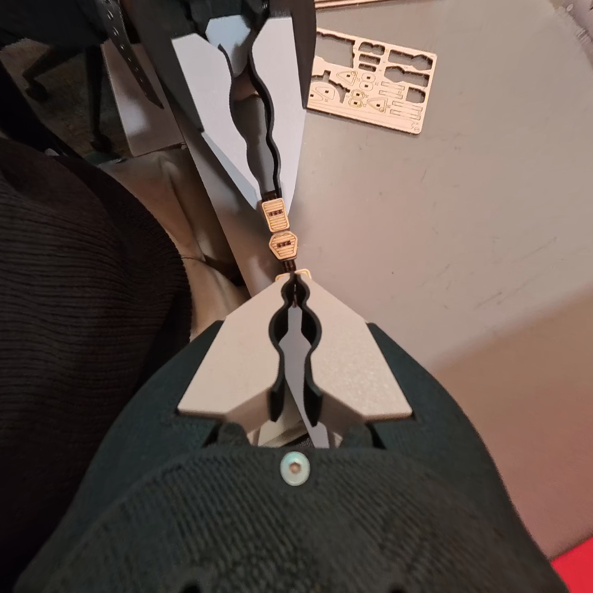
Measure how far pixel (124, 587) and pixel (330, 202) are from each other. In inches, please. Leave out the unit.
8.8
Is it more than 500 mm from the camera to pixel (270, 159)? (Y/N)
N
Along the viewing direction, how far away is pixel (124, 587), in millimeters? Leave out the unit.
37
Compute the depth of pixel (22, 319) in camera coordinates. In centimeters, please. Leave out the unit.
14.9
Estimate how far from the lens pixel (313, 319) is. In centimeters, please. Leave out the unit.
9.8
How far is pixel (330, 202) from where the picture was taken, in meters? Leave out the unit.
0.213
